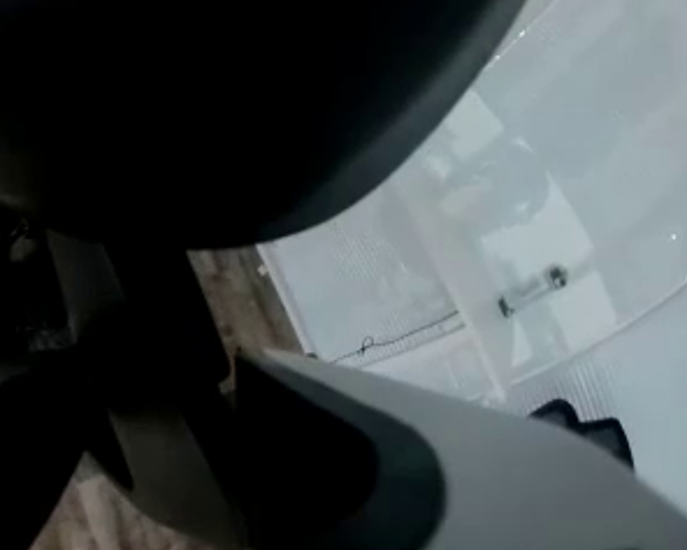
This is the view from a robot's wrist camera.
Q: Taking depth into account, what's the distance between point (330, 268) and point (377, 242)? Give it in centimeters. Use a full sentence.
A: The straight-line distance between point (330, 268) and point (377, 242) is 26.5 cm.
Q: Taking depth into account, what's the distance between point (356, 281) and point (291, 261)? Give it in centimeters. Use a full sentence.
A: The straight-line distance between point (356, 281) and point (291, 261) is 36.7 cm.
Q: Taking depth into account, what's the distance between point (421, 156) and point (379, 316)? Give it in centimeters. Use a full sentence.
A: The straight-line distance between point (421, 156) and point (379, 316) is 71.1 cm.
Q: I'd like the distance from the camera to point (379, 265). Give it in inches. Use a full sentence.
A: Relative to the camera, point (379, 265) sits at a depth of 65.8 in.
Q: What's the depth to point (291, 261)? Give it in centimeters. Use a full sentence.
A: The camera sees point (291, 261) at a depth of 187.6 cm.
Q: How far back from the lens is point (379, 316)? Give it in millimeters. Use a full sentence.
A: The estimated depth of point (379, 316) from the camera is 1703 mm.
